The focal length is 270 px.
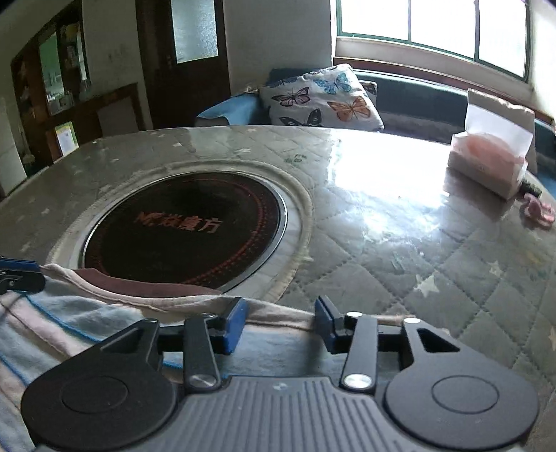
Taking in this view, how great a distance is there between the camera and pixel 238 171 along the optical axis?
1.185 feet

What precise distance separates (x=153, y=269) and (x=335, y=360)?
0.17 metres

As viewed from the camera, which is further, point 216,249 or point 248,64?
point 248,64

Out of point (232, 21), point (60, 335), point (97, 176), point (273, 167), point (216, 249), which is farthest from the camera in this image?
point (232, 21)

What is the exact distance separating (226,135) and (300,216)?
0.31m

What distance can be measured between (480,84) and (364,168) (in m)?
2.52

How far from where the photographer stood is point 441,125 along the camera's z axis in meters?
1.45

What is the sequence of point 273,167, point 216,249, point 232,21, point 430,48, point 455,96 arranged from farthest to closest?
1. point 430,48
2. point 232,21
3. point 455,96
4. point 273,167
5. point 216,249

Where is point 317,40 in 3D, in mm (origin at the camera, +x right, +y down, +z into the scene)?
(272, -1305, 1525)

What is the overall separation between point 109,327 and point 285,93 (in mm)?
1522

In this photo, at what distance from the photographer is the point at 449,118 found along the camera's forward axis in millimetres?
1402

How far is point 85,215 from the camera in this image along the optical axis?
0.30 m

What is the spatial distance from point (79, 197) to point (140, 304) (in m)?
0.30

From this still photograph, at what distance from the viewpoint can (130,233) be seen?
0.26 metres

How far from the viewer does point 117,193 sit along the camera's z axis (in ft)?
1.12

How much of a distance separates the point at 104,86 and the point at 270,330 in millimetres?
3000

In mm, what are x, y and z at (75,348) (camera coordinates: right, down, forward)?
(-152, 89, 139)

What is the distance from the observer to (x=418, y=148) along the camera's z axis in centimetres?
41.9

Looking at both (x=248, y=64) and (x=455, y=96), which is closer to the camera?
(x=455, y=96)

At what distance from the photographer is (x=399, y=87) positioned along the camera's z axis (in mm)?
1431

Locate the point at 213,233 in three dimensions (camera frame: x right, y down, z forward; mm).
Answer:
(-63, 7, 256)

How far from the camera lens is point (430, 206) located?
27.1cm

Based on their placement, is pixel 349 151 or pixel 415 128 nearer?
pixel 349 151
